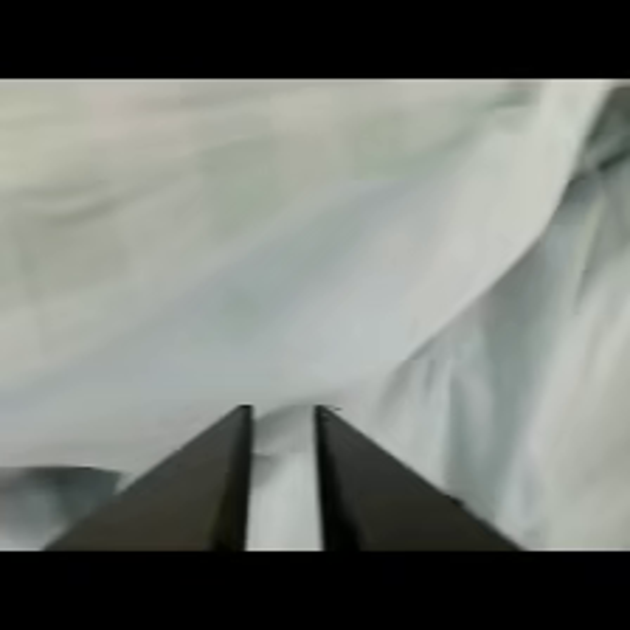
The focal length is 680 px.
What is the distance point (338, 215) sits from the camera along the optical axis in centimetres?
32.2

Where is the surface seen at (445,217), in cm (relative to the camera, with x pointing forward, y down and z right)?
(36.6, -5.9, 8.3)

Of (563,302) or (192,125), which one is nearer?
(192,125)

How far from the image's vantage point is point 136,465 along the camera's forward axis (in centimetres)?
27.3

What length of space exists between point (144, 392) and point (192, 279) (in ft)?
0.164

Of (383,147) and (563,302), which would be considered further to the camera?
(563,302)

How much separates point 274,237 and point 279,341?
0.155 feet

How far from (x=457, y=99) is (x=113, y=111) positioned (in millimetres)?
192

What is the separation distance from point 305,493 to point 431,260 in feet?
0.460

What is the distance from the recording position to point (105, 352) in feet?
0.857

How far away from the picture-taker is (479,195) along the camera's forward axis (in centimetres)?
37.8

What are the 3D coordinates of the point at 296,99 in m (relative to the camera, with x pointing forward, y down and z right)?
(0.302, -0.101, 0.002)

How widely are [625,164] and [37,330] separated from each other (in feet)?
1.309

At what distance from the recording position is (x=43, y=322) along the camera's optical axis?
0.246m

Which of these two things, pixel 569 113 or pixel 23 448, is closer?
pixel 23 448

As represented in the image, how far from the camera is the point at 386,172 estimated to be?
33.7cm

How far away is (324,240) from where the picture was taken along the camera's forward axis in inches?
12.54

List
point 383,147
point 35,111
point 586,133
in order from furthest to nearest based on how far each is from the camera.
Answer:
point 586,133 → point 383,147 → point 35,111

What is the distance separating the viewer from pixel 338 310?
0.329 m

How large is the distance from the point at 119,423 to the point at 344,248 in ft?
0.439

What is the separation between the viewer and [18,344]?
9.51 inches

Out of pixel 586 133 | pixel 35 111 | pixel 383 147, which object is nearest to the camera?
pixel 35 111

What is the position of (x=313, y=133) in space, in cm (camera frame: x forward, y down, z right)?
(30.9, -8.8, 0.9)
